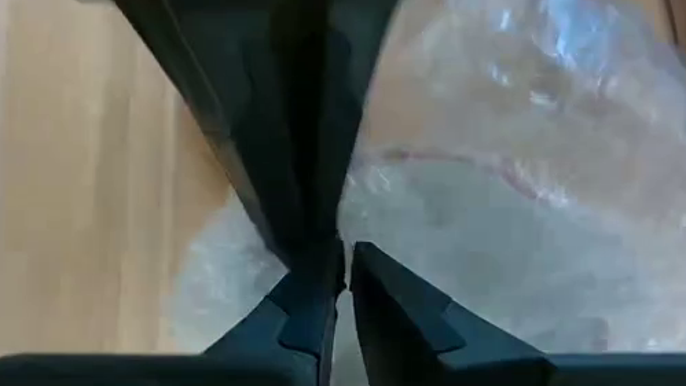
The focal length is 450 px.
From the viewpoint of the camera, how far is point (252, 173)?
0.249 feet

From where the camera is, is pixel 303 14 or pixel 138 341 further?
pixel 138 341

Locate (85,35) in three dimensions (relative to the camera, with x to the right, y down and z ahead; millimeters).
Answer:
(-112, -69, 186)

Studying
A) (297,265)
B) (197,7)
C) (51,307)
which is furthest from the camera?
(51,307)

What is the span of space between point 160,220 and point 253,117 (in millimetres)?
130

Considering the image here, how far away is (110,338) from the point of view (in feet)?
0.581

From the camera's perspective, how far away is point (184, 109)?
188 mm

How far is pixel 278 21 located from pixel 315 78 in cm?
1.2

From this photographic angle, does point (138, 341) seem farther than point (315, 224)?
Yes

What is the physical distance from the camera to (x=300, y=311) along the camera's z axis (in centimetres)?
7.0

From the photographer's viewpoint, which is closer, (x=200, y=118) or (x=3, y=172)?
(x=200, y=118)

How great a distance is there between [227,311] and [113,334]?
0.172 feet

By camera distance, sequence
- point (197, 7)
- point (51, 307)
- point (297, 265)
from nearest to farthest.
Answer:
point (197, 7), point (297, 265), point (51, 307)

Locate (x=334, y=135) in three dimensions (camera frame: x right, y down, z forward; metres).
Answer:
(-0.002, -0.011, 0.082)

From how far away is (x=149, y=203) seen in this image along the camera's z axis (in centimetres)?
18.3

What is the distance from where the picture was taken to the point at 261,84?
0.071 meters

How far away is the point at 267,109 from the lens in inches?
2.86

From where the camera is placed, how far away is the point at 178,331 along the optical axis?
178 mm

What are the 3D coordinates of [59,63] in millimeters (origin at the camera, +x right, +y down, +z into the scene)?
(-123, -56, 184)

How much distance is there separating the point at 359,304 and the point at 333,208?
2.1 centimetres

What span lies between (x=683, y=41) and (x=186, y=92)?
0.759 feet

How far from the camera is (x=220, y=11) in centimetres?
6.3
